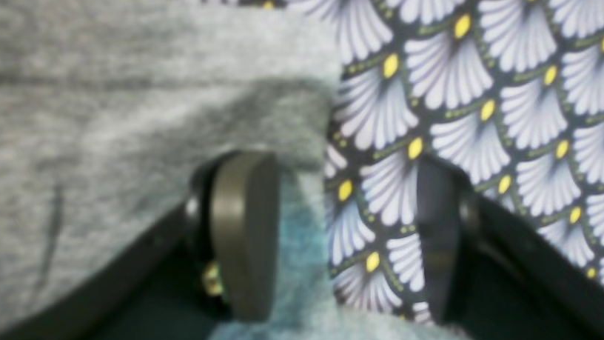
Please determine how far apart the surface at (179,3) and the grey fabric at (19,163) are. Report lengths in m.
=> 0.057 meters
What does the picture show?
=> A close-up of grey fabric lying on a dark surface with a white and yellow fan pattern, with blurry dark gripper fingers in front.
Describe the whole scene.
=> A piece of mottled grey fabric covers the left side of the view, with a dark surface patterned in white fans and yellow dots on the right. Two dark, out-of-focus gripper fingers reach in from the bottom. The fabric has some creases or folds.
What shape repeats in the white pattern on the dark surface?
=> Fans
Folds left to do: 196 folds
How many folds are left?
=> There are 196 folds left to do.
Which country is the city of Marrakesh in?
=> Morocco
